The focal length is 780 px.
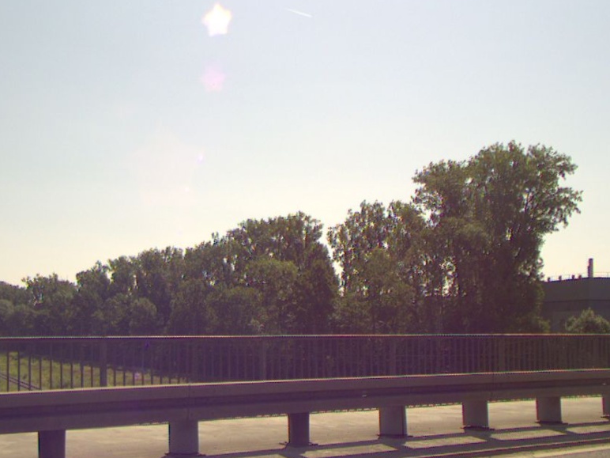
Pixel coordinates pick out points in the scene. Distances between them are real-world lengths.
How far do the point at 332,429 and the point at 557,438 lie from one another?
8.10 feet

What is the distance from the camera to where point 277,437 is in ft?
25.6

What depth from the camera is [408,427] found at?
28.8 feet

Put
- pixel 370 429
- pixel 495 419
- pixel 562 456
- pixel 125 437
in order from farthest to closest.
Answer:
pixel 495 419
pixel 370 429
pixel 562 456
pixel 125 437

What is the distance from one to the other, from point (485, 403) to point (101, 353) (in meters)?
5.47

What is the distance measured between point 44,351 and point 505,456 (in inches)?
203

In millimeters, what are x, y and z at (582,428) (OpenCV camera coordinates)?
(3123, 2223, 9559)

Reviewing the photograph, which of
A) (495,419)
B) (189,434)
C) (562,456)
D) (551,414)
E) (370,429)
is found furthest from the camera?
(551,414)

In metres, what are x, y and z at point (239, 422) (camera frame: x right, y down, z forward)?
(-0.75, 2.11, 8.80)

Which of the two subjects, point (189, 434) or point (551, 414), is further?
point (551, 414)

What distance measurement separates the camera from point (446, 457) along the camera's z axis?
24.9 feet

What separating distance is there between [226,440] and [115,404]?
1499mm

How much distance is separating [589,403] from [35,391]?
8.58 metres

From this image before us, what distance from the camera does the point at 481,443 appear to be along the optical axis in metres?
8.32

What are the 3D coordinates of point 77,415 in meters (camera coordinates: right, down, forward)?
(-1.82, 1.44, 5.99)

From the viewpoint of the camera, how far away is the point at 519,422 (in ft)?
31.7

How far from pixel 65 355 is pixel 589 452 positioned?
19.0ft

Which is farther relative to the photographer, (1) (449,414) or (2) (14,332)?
(1) (449,414)

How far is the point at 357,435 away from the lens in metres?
8.15

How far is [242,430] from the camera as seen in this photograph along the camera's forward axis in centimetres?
799

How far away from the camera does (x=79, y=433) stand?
7518mm

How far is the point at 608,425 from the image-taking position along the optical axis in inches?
389

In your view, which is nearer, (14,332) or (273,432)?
(273,432)
